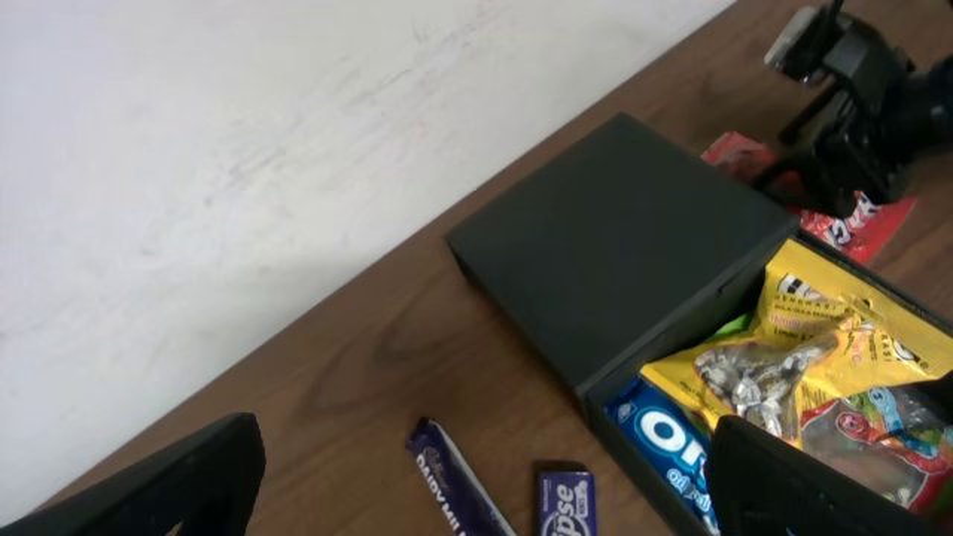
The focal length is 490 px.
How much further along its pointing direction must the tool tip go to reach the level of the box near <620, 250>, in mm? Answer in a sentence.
The approach depth from the fingertips to the box near <620, 250> is about 261 mm.
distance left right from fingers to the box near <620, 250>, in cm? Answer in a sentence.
Laterally, the box near <620, 250> lies away from the gripper tips by 10.5 cm to the right.
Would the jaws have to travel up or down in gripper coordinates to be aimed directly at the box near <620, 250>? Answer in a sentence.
In the gripper's own frame, pointing straight at the box near <620, 250> requires the gripper to move down.
